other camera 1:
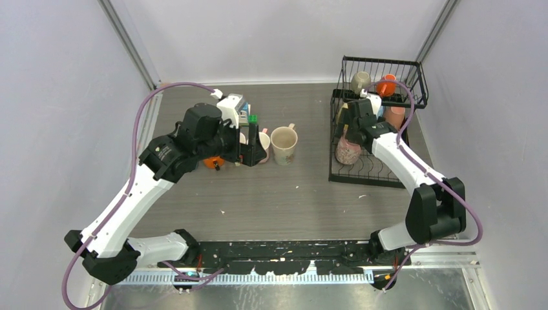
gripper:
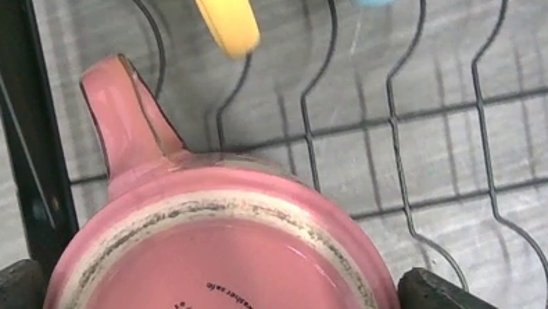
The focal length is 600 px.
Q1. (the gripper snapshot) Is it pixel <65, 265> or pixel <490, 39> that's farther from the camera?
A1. pixel <490, 39>

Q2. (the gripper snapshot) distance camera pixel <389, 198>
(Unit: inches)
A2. 10.9 inches

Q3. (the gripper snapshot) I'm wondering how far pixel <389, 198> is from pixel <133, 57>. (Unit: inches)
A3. 5.1 inches

